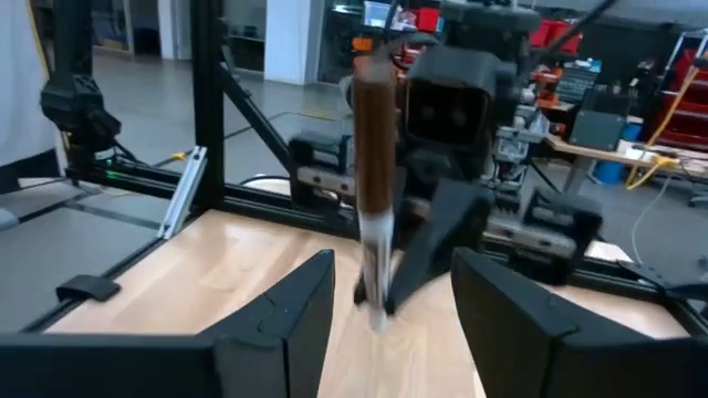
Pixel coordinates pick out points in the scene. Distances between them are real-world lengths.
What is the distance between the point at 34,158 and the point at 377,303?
2788mm

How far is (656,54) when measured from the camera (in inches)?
135.88

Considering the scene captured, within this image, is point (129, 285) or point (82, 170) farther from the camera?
point (82, 170)

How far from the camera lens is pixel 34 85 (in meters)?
2.03

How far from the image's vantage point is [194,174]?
546 millimetres

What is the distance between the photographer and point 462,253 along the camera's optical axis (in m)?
0.10

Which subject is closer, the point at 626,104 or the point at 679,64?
the point at 626,104

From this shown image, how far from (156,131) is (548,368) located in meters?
3.77

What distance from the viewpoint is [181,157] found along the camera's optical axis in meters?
2.81

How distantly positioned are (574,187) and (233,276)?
2388mm

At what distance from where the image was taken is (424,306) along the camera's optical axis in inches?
17.67

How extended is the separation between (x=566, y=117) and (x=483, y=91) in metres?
2.17

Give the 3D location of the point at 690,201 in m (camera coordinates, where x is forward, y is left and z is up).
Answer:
(3.598, -3.409, -0.011)

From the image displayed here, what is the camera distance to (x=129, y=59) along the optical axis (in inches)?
212.01

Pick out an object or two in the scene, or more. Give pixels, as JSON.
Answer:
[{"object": "held marker", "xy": [374, 189]}]

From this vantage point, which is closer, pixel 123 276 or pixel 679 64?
pixel 123 276

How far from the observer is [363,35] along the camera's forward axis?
2.38 m

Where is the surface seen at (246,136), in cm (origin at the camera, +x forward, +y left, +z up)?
(360.6, 110.5, 64.9)
